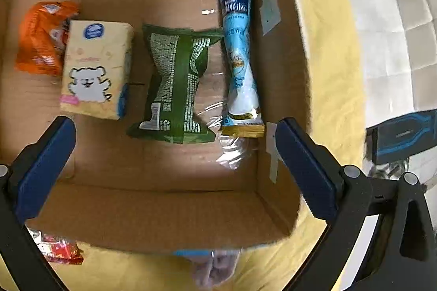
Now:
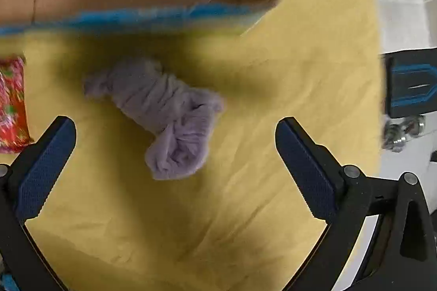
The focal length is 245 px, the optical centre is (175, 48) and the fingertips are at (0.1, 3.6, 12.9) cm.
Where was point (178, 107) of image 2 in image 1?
[214, 255]
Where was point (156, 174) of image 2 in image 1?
[201, 287]
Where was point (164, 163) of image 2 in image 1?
[206, 282]
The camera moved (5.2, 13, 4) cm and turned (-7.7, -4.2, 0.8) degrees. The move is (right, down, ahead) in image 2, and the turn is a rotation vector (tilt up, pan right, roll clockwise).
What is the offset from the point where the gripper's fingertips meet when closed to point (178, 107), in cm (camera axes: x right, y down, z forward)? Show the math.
In image 1: (214, 255)
Lens distortion: too large to triangulate
Estimated depth ≈ 15.6 cm
Right of the camera = (x - centre x) · depth / focal length = (178 - 175) · 15.6 / 245 = 0.2 cm
Down from the camera = (y - centre y) · depth / focal length = (107 - 48) · 15.6 / 245 = 3.8 cm
Offset = (right, down, depth) - fingertips = (0.2, 3.8, 15.6) - (0.1, 3.6, 12.9) = (0.1, 0.2, 2.7) cm
Is that point where the fingertips would close? no
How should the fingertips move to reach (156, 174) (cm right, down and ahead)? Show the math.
In image 1: (201, 287)
Lens distortion: too large to triangulate
Estimated depth ≈ 14.0 cm
Right of the camera ≈ -1.2 cm
Down from the camera ≈ 8.0 cm
Offset = (right, down, depth) - fingertips = (-1.2, 8.0, 14.0) - (0.1, 3.6, 12.9) = (-1.3, 4.4, 1.1) cm
Is that point where the fingertips would close? no
